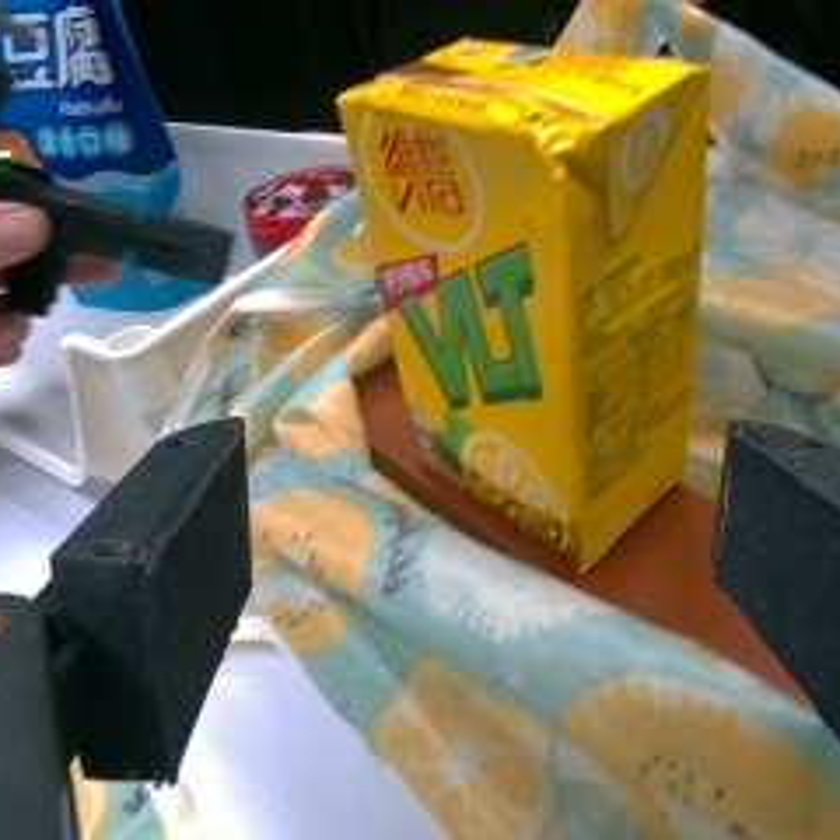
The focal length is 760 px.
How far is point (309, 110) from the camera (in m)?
1.63
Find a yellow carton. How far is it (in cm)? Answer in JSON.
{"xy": [526, 148], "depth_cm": 12.5}
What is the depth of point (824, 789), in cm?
9.4
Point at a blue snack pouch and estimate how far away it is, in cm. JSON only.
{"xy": [78, 120], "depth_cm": 38.3}
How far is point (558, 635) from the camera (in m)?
0.13
